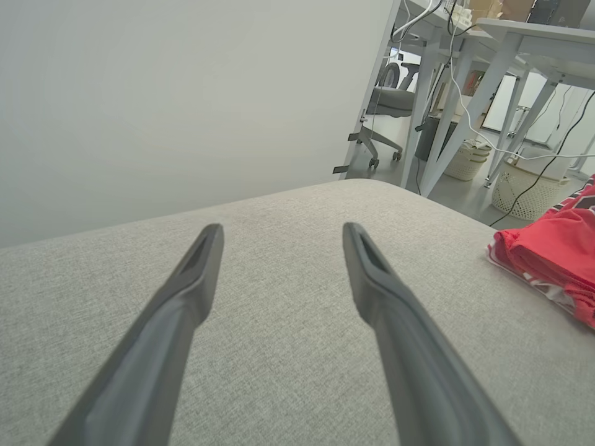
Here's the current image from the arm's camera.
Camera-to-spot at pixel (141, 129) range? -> Around 44.9 centimetres
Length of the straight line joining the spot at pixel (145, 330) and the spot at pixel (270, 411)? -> Around 12.8 centimetres
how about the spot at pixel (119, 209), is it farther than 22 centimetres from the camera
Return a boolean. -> True
